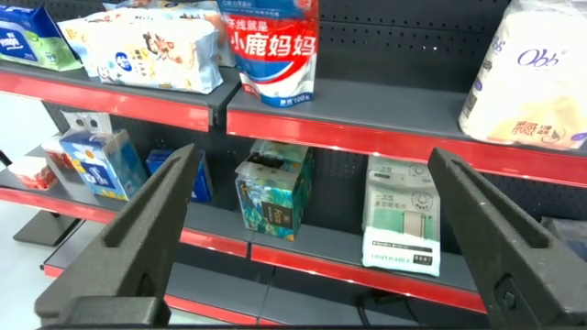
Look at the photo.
Operator: Checking: how far is pixel (27, 289) from pixel (384, 218)? Answer in metres. Reply in plain English.
Robot: The actual distance between pixel (27, 289) and pixel (384, 218) is close to 1.311 m.
Operator: Could you work out the distance between pixel (399, 186) and pixel (314, 46)? Answer in metres. Reply in plain English.
Robot: Pixel (399, 186) and pixel (314, 46) sit about 0.438 m from each other.
Operator: How much distance separates the camera from pixel (479, 49)? Answer in metres. Reply in plain English.
Robot: Looking through the camera, pixel (479, 49) is about 0.599 m away.
Operator: Is pixel (27, 289) nearer to the point the photo was taken from than pixel (399, 186)? Answer yes or no.
Robot: No
Operator: Could you check which is nearer to the camera, pixel (384, 218) or pixel (314, 46)? Reply in plain English.
Robot: The nearer to the camera, of pixel (384, 218) and pixel (314, 46), is pixel (314, 46).
Operator: Please give distance of pixel (479, 49) from pixel (360, 85). Answer in metres. Reply in plain English.
Robot: A string stretched from pixel (479, 49) to pixel (360, 85) would measure 0.266 m.
